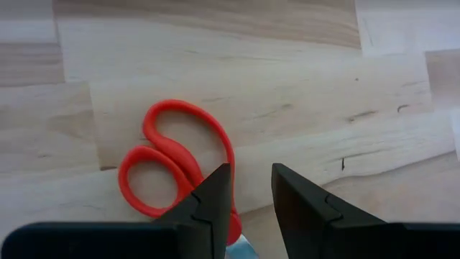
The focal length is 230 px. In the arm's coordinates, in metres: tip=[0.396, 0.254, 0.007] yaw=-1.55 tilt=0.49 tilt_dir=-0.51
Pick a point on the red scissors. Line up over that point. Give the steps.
Red scissors: pixel (176, 165)
Where the gripper would land: (243, 169)
Offset right in the picture ≈ -0.035 m
Offset up in the picture ≈ 0.003 m
Picture right, in the arm's axes = (cos(yaw), sin(yaw)) = (cos(-1.55), sin(-1.55)) = (0.021, -1.000)
Picture up, in the arm's axes = (-sin(yaw), cos(yaw)) = (1.000, 0.021)
Move = offset right × picture right + offset up × picture up = -0.035 × (0.021, -1.000) + 0.003 × (1.000, 0.021) = (0.002, 0.035) m
Target = tip + move = (0.396, 0.254) + (0.002, 0.035) = (0.398, 0.289) m
Length of the move = √(0.002² + 0.035²) = 0.035 m
Lined up already (within 0.02 m)? 0.035 ≥ 0.02, so no
